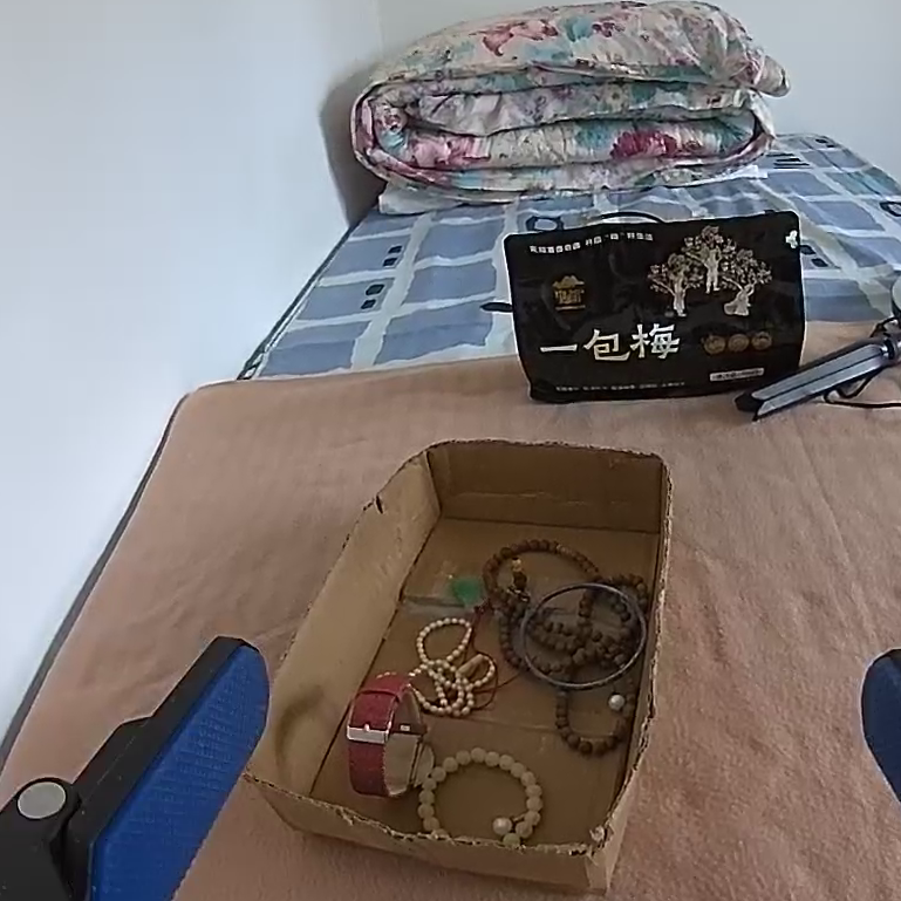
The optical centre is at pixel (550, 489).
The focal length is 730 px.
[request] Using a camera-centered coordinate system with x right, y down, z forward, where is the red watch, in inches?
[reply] -3.0, 5.1, 11.5
